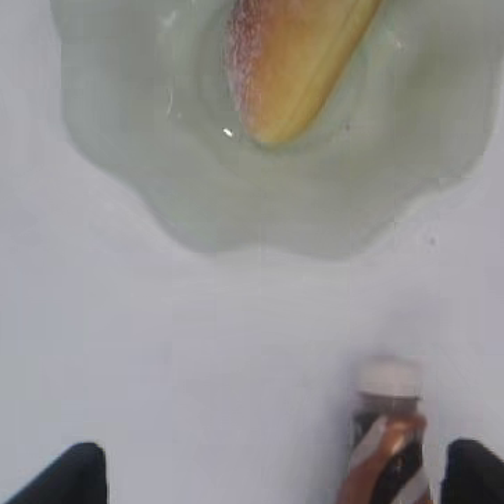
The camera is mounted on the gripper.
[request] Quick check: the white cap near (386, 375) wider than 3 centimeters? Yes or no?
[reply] No.
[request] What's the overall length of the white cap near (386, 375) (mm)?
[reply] 30 millimeters, roughly.
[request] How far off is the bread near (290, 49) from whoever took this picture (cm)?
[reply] Its depth is about 31.8 centimeters.
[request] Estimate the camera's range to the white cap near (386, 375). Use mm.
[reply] Looks like 338 millimeters.
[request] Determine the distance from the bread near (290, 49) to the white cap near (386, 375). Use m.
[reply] Best guess: 0.162 meters.
